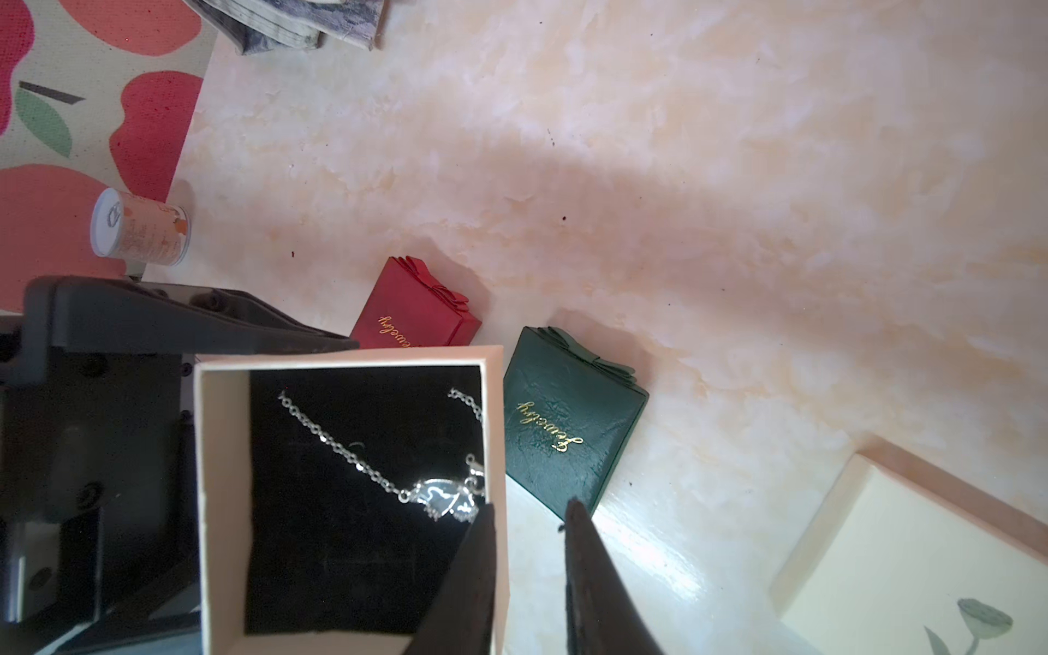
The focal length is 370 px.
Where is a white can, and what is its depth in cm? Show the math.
Location: (138, 236)
Endpoints: (135, 261), (145, 198)
Span in pixels = √((145 - 135)² + (261 - 198)²) = 64 px
Real span ≈ 7.1 cm
Depth = focal length × real span / span in pixels = 370 × 7.1 / 64 = 41.0 cm
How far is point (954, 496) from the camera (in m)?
0.18
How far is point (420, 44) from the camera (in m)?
0.33
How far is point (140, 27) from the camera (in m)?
0.45
